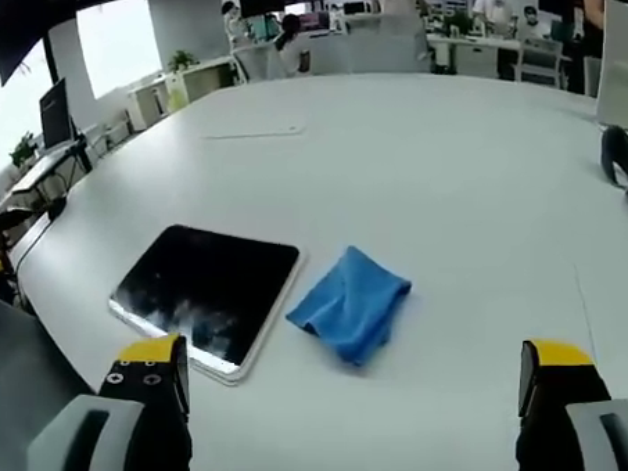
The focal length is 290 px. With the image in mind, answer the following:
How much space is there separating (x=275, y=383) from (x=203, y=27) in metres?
6.44

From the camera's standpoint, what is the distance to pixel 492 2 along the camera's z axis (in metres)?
2.45

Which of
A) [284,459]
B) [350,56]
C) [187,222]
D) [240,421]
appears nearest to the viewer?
[284,459]

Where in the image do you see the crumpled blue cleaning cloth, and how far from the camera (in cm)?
(351, 305), 23.2 cm

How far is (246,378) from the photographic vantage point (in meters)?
0.22

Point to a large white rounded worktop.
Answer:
(462, 194)

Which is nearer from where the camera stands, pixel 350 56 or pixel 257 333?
pixel 257 333

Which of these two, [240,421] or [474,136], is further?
[474,136]

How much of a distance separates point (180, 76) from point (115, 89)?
1577 millimetres

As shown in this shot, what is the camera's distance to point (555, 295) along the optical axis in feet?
0.69

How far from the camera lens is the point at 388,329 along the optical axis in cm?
22.7

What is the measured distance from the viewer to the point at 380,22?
148.2 centimetres

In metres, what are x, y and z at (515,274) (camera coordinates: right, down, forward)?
(0.202, 0.045, 0.243)

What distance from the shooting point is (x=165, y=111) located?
403.7cm

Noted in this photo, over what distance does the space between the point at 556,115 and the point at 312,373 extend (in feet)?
2.66

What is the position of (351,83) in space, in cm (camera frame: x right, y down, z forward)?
(12.4, -52.5, 90.5)

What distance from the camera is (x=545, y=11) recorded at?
1.93 metres

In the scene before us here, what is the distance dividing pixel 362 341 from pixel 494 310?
12.8 centimetres

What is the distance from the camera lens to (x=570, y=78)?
6.446ft
